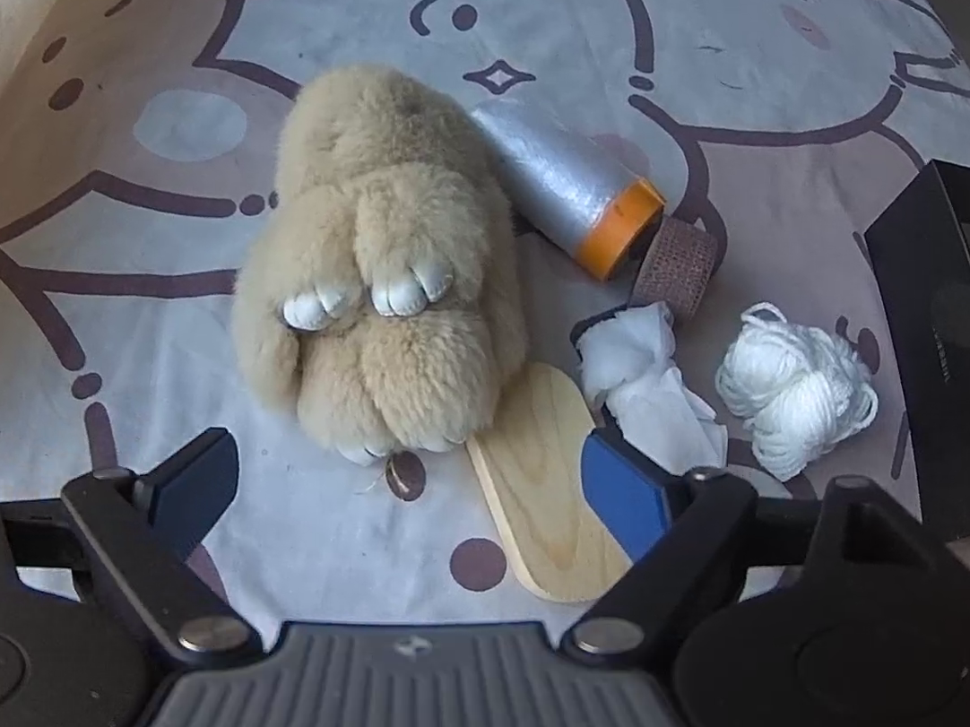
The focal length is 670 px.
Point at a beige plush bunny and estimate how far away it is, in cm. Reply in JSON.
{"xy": [386, 258], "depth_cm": 21.5}
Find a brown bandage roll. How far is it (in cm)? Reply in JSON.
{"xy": [678, 263], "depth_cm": 25.1}
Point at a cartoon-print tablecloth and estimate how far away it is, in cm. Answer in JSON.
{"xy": [324, 7], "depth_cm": 37.6}
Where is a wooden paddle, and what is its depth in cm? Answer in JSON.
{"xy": [548, 491], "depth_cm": 22.6}
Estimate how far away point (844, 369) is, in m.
0.234
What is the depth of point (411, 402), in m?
0.216
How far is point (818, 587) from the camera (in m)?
0.061
